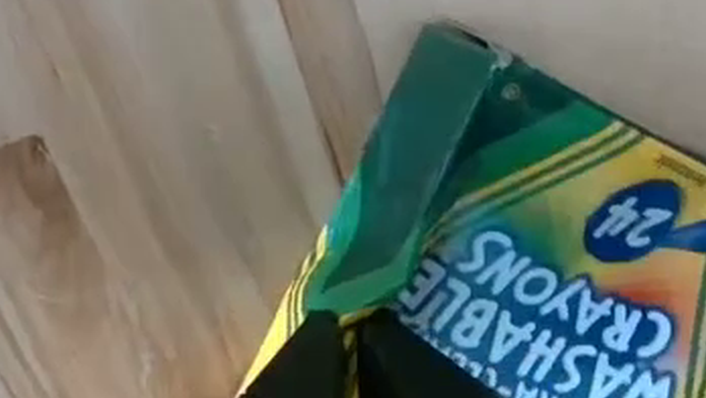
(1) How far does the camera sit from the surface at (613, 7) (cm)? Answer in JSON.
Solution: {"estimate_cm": 12.6}
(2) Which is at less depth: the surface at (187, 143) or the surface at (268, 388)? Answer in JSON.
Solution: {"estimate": "surface at (268, 388)"}
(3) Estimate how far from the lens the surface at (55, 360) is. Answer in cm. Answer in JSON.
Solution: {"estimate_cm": 12.0}
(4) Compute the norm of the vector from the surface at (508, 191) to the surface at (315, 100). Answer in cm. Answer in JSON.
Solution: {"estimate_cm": 3.7}
